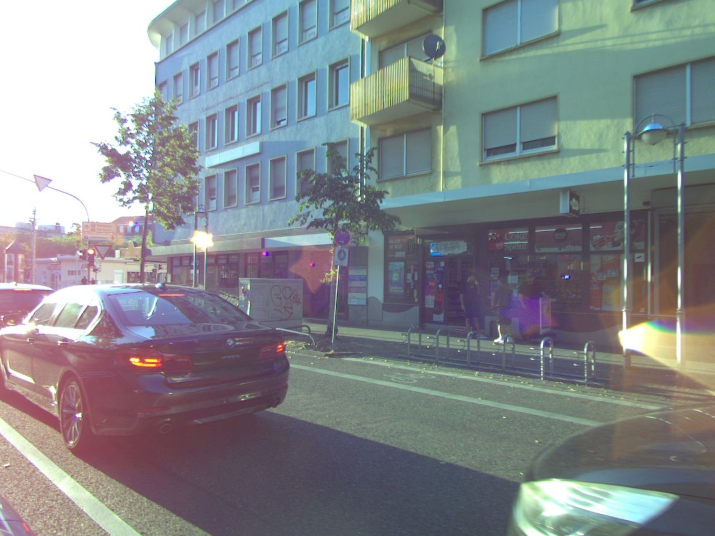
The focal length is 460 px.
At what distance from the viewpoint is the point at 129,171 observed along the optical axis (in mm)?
17909

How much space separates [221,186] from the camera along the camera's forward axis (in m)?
22.9

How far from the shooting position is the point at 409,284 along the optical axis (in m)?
15.9

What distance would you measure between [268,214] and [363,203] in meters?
9.60

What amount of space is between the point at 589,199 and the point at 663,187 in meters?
1.63

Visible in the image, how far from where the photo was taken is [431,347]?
11.2 meters

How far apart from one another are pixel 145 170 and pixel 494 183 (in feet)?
42.2

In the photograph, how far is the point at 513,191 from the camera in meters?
11.1

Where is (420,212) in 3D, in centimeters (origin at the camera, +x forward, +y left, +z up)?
(1454, -199, 170)

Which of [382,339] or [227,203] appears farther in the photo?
[227,203]

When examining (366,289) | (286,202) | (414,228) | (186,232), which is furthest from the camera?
(186,232)

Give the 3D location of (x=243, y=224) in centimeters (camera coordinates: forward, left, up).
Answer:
(2157, 528, 195)

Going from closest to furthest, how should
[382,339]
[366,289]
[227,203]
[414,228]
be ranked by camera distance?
[382,339], [414,228], [366,289], [227,203]

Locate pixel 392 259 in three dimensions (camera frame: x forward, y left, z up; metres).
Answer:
(15.79, -1.20, 0.27)

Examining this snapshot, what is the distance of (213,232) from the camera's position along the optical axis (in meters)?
23.3

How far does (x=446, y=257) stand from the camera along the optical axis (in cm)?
1440

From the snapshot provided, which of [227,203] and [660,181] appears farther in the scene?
[227,203]

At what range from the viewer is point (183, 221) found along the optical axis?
68.5 ft

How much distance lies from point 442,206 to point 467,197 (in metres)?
1.59

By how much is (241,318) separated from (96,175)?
53.6 ft

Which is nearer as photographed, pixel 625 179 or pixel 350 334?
pixel 625 179

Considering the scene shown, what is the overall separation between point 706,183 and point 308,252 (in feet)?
45.1

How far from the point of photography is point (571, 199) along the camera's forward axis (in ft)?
34.6
